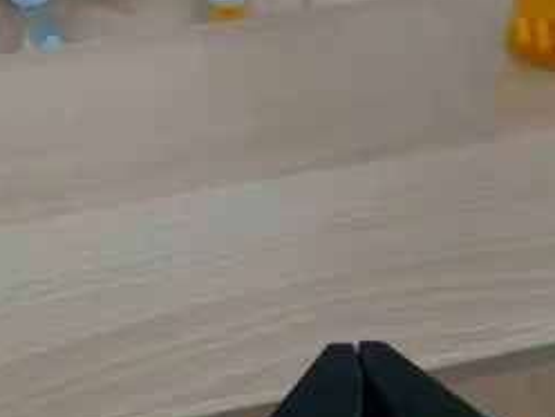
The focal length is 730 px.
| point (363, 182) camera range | 256 mm |
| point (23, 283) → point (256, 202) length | 81 mm |
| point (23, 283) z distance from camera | 232 mm |
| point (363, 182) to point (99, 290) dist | 97 mm |
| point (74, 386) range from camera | 205 mm |
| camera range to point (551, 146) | 264 mm |
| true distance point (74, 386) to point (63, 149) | 105 mm |
